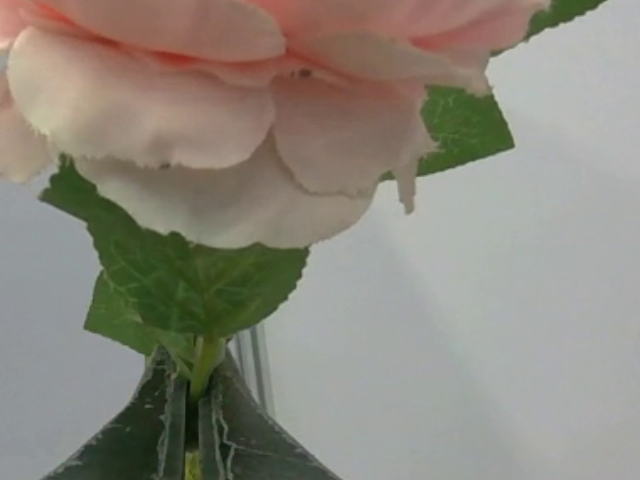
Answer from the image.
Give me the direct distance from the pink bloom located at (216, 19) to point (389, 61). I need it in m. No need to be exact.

0.02

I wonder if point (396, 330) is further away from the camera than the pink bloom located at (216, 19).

yes

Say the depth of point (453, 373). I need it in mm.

625

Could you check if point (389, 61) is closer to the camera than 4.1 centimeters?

no

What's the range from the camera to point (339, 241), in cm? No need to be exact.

73

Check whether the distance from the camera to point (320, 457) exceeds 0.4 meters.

yes

